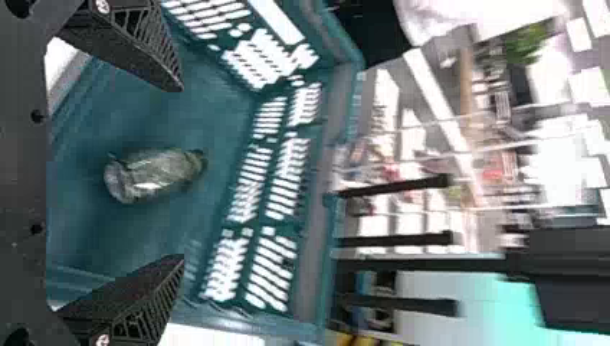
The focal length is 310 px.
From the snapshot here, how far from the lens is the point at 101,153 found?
1.359 ft

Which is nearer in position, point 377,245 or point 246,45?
point 246,45

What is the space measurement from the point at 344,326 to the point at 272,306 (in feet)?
6.154

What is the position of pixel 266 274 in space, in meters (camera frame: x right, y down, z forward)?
(-0.058, 0.140, 0.425)

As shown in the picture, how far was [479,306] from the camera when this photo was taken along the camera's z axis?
5.703 ft

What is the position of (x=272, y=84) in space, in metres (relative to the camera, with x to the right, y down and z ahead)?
(-0.073, -0.172, 0.618)

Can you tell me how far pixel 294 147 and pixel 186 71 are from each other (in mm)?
234

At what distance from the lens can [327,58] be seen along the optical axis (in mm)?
537

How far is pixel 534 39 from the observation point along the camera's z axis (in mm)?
5101

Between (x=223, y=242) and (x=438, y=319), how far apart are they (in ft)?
5.771

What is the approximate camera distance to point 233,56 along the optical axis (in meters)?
0.570

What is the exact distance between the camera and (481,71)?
229.35 inches

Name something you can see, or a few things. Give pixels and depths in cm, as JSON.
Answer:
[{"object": "bottle", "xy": [154, 175], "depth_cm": 40.7}]

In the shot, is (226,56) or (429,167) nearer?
(226,56)

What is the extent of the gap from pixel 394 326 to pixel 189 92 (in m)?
1.947

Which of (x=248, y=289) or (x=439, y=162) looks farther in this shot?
(x=439, y=162)

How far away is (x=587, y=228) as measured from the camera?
1059mm

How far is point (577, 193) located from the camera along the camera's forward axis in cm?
171.8
